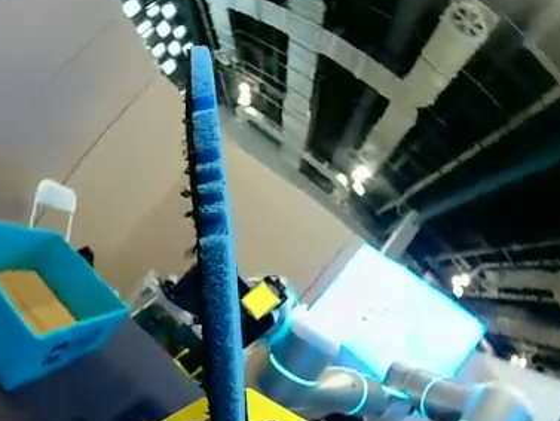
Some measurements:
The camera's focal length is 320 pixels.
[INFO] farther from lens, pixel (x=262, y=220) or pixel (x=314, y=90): pixel (x=314, y=90)
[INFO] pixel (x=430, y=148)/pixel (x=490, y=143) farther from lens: pixel (x=430, y=148)
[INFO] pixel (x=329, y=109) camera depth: 5.6 m
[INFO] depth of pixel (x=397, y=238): 5.9 m
